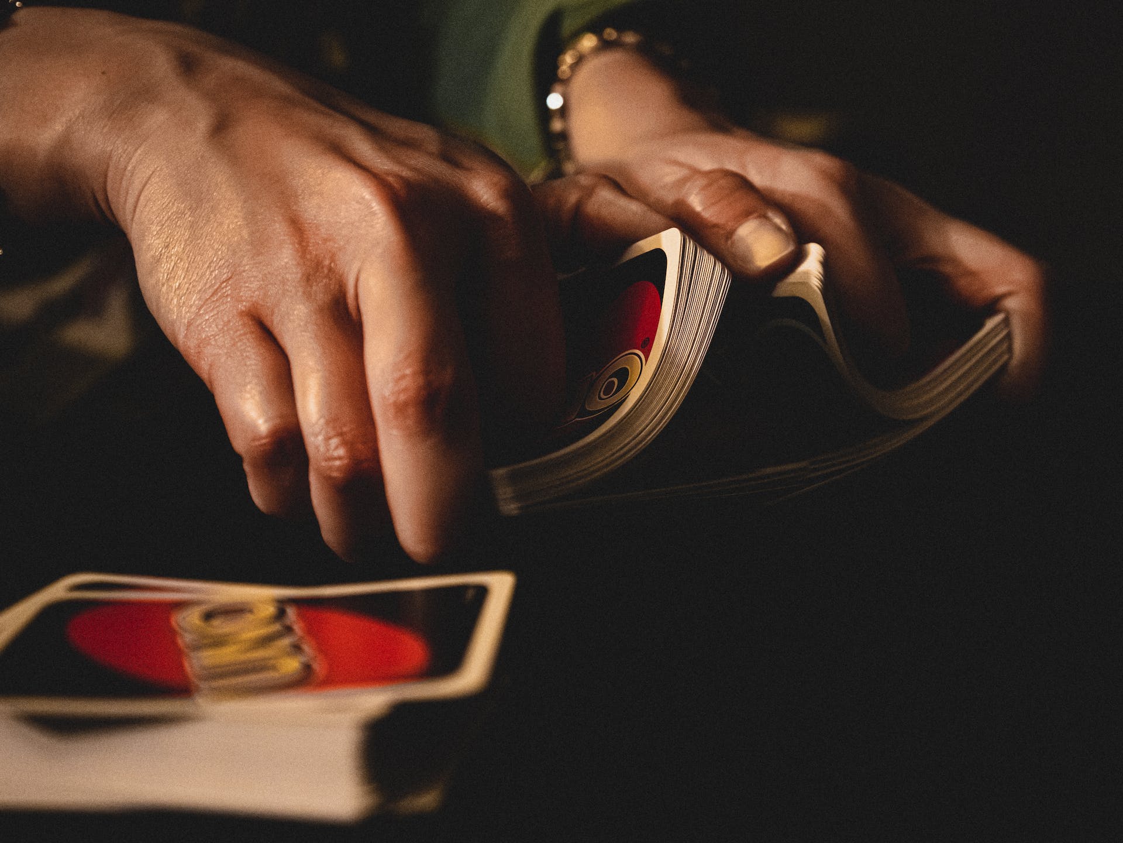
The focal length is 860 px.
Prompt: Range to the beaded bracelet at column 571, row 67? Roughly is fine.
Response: 24 centimeters

